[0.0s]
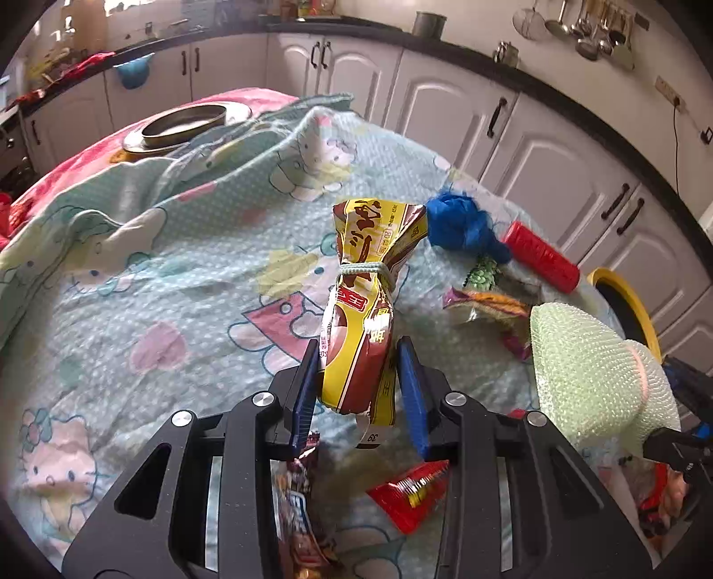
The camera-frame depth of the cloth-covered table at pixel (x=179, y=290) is 143 mm.
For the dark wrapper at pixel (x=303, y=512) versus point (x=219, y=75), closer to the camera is the dark wrapper at pixel (x=303, y=512).
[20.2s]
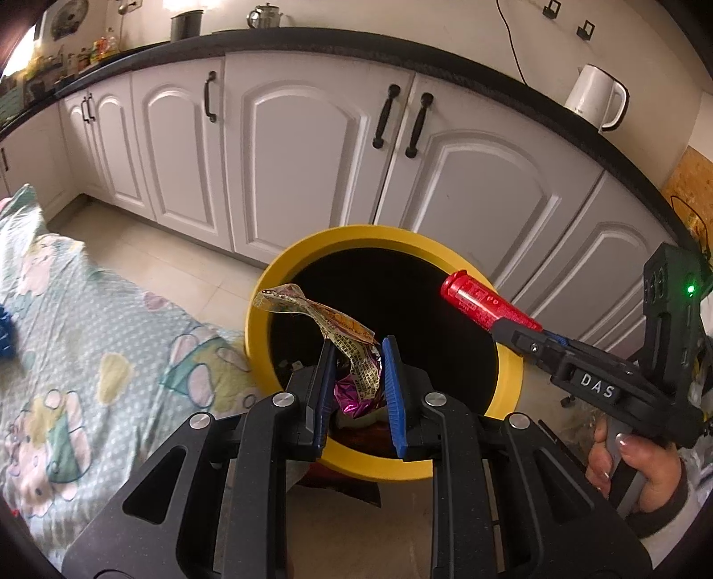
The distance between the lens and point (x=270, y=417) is 67 mm.
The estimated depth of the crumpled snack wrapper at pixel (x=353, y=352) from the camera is 115 mm.
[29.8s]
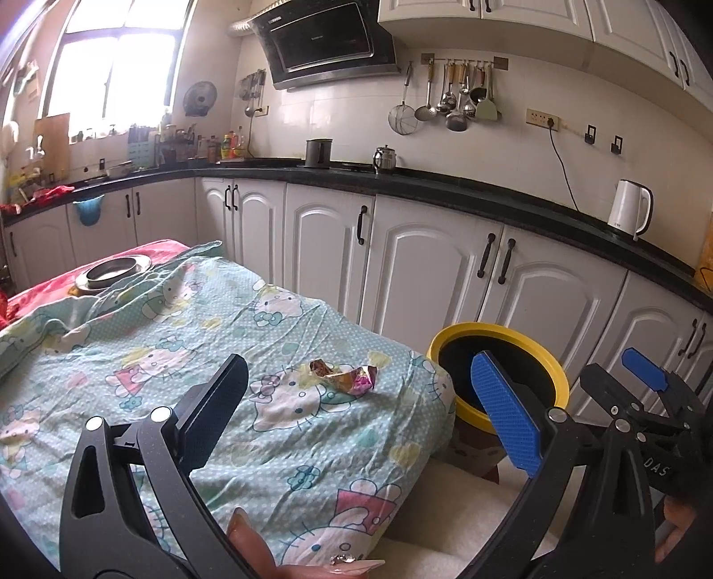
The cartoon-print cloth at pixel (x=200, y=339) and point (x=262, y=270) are 964 mm apart.
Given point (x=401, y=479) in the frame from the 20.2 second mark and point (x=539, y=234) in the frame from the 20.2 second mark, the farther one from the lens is point (x=539, y=234) in the frame from the 20.2 second mark.
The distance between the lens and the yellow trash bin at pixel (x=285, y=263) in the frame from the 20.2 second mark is 264 mm.
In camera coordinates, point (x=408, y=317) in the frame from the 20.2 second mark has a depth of 379 mm.
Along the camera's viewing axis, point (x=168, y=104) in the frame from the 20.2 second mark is 469 mm out.
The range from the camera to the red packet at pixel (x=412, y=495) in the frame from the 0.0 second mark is 91 mm.
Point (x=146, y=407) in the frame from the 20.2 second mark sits 109 mm from the camera.
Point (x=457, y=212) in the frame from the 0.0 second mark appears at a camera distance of 204 mm.
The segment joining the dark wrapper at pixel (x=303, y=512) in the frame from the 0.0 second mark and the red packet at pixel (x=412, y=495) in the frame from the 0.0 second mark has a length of 47 mm.
